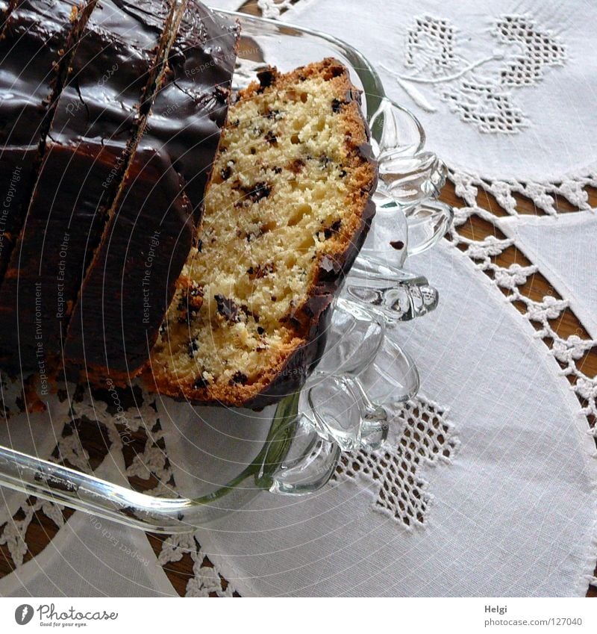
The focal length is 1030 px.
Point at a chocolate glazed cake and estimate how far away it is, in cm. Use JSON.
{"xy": [269, 241], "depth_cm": 29.9}
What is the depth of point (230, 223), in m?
0.30
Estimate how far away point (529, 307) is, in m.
0.34
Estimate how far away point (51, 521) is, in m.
0.31
